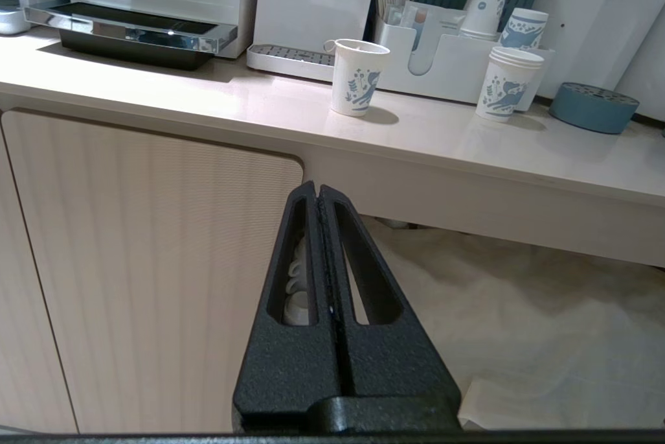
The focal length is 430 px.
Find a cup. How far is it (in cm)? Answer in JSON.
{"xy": [362, 57], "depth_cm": 54.2}
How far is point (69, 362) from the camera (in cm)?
83.8
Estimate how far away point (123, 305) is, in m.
0.725
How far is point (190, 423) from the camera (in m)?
0.897
